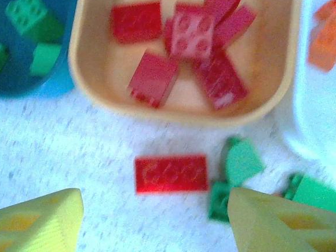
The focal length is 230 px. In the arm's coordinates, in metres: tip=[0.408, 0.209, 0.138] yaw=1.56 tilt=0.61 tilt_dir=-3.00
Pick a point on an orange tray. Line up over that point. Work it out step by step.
Orange tray: at (185, 116)
Going straight down, the gripper lands at: (167, 172)
Offset right in the picture ≈ 0.017 m
Offset up in the picture ≈ 0.043 m
Picture right, in the arm's axes = (cos(yaw), sin(yaw)) = (cos(1.56), sin(1.56)) = (0.011, 1.000)
Picture up, in the arm's axes = (-sin(yaw), cos(yaw)) = (-1.000, 0.011)
Move = offset right * picture right + offset up * picture up = 0.017 * (0.011, 1.000) + 0.043 * (-1.000, 0.011) = (-0.043, 0.017) m
Goal = tip + move = (0.408, 0.209) + (-0.043, 0.017) = (0.365, 0.226) m
Distance to move = sqrt((-0.043)^2 + 0.017^2) = 0.046 m
Already lined up (within 0.02 m)? 0.046 >= 0.02, so no
